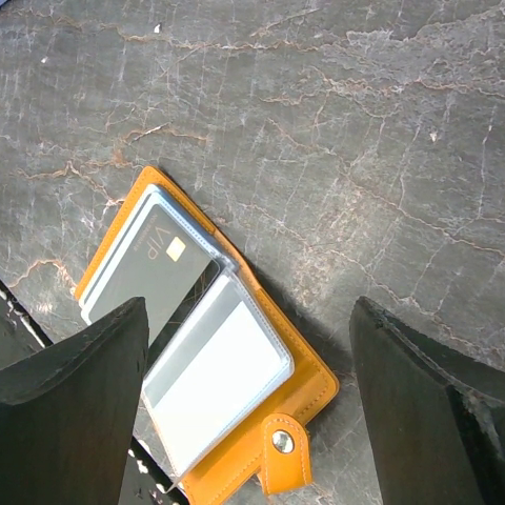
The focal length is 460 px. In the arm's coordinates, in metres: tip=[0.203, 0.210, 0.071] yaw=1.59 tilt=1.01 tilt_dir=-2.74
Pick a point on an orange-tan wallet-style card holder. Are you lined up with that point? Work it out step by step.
Orange-tan wallet-style card holder: pixel (244, 455)
Going straight down, the gripper lands at: (325, 292)
Offset right in the picture ≈ -0.031 m
Offset up in the picture ≈ -0.073 m
Picture right, in the arm's axes = (cos(yaw), sin(yaw)) = (cos(1.59), sin(1.59)) = (-0.019, 1.000)
Picture up, in the arm's axes = (-sin(yaw), cos(yaw)) = (-1.000, -0.019)
Move = offset right × picture right + offset up × picture up = -0.031 × (-0.019, 1.000) + (-0.073) × (-1.000, -0.019) = (0.074, -0.030) m
New position = tip + move = (0.203, 0.210) + (0.074, -0.030) = (0.277, 0.180) m
Distance to move = √(0.074² + (-0.030)²) = 0.080 m
Lined up (within 0.02 m)? 0.080 ≥ 0.02, so no
